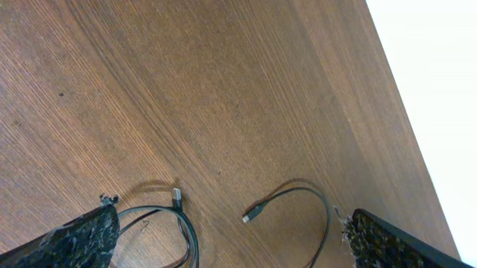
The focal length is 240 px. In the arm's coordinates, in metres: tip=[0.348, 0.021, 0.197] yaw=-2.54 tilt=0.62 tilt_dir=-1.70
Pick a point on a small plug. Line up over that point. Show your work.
Small plug: at (252, 213)
Where the gripper would land: (161, 160)
Error right in the image ≈ 0.122 m
Error up in the image ≈ -0.079 m
Image right, in the arm's axes = (cos(yaw), sin(yaw)) = (cos(-2.54), sin(-2.54)) = (-0.824, -0.566)
Image up, in the arm's axes = (-sin(yaw), cos(yaw)) = (0.566, -0.824)
Move = error right × image right + error up × image up = 0.122 × (-0.824, -0.566) + (-0.079) × (0.566, -0.824) = (-0.145, -0.004) m
New position = tip + move = (0.348, 0.021) + (-0.145, -0.004) = (0.203, 0.017) m
Length of the move = √((-0.145)² + (-0.004)²) = 0.145 m
Lined up before the move (within 0.02 m)? 0.145 ≥ 0.02, so no
